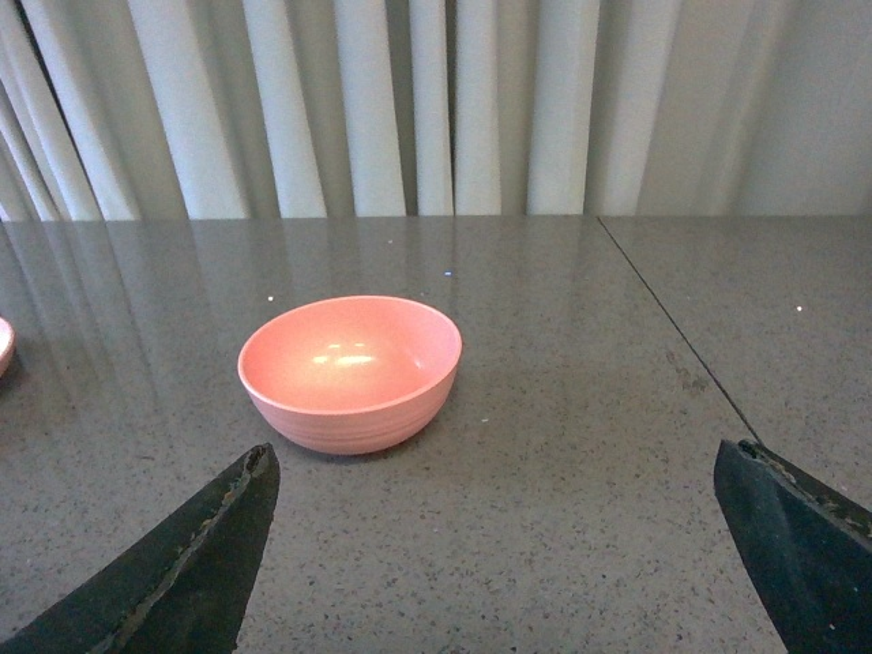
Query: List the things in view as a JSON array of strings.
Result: ["pink bowl", "partly visible pink object at the left edge", "pale curtain", "speckled grey surface", "dark gripper fingers"]
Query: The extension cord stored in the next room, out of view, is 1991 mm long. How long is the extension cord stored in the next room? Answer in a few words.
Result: 1991 mm
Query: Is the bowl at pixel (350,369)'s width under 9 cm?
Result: No
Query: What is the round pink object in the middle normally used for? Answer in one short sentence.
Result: It is normally used for holding or serving food.
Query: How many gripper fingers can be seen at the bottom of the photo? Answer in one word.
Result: Two
